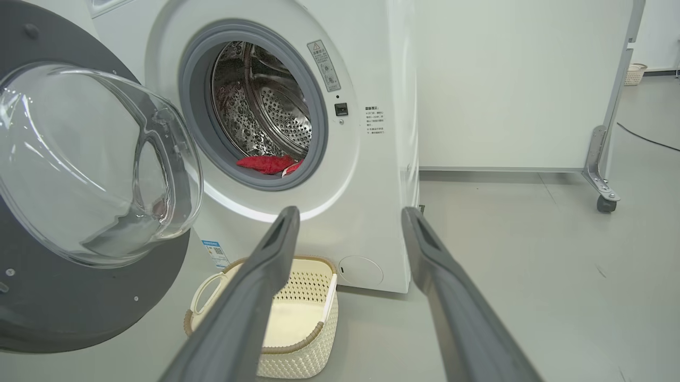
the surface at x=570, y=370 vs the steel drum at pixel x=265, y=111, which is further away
steel drum at pixel x=265, y=111
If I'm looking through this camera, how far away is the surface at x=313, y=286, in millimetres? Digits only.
678
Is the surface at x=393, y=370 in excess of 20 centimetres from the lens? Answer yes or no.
Yes.
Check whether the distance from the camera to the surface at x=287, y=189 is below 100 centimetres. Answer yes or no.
Yes.
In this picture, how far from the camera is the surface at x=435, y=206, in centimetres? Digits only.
102.1
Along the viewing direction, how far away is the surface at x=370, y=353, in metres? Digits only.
0.566
